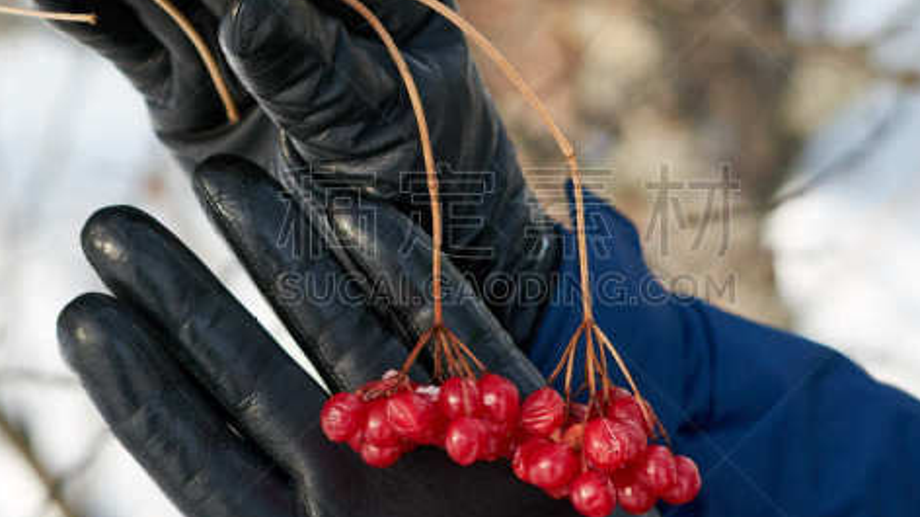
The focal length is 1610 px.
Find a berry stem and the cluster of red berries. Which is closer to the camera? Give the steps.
Berry stem: pixel (505, 73), depth ≈ 35.4 cm
Cluster of red berries: pixel (521, 434), depth ≈ 41.2 cm
Depths: 35.4 < 41.2
Closer: berry stem
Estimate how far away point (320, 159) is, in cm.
45.4
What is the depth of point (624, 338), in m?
0.487
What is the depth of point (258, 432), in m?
0.427
